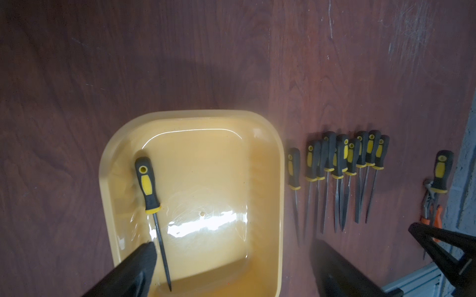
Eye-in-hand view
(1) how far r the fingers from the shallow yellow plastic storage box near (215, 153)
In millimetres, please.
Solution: 135 mm
